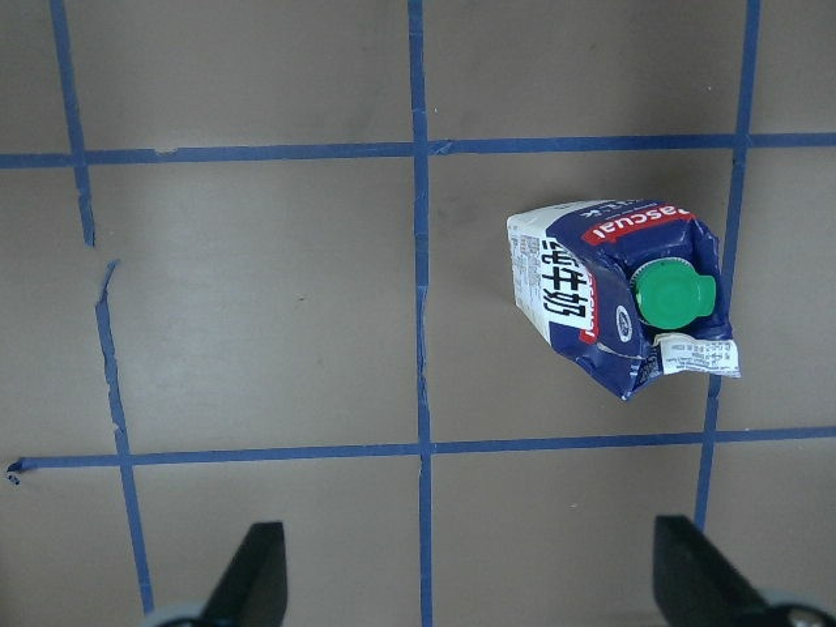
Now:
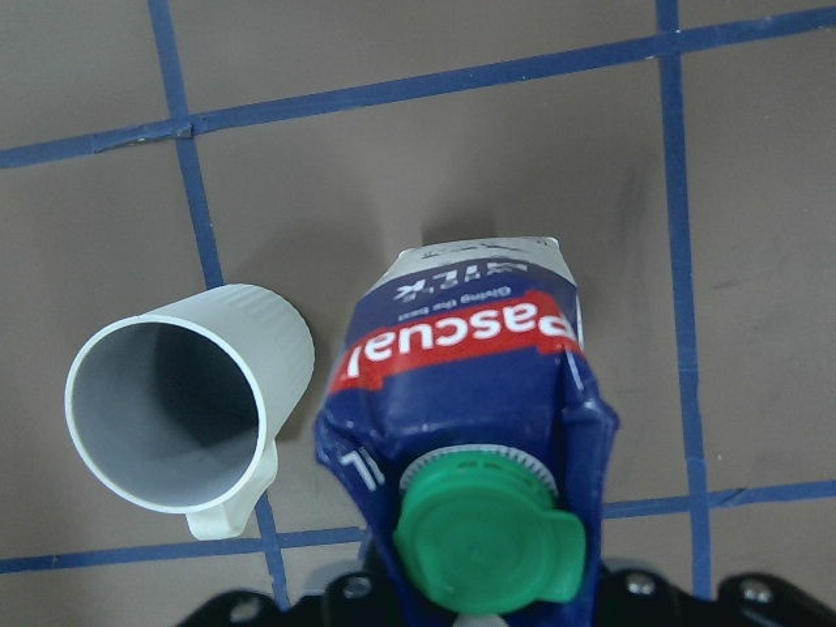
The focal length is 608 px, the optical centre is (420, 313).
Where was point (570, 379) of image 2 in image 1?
moved
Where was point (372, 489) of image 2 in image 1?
moved
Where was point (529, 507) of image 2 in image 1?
moved
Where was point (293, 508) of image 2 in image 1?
[100, 128]
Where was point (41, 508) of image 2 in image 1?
out of view
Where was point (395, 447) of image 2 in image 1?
moved
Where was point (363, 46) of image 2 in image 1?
out of view
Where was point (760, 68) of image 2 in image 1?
out of view
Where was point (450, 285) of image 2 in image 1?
moved
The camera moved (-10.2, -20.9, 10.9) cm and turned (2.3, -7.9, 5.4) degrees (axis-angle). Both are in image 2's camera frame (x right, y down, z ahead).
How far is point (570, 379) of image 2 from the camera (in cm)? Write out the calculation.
In image 1: it moved, so can't triangulate
Estimated depth: about 13.0 cm
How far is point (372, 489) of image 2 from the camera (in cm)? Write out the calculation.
In image 1: it moved, so can't triangulate
Estimated depth: about 12.6 cm
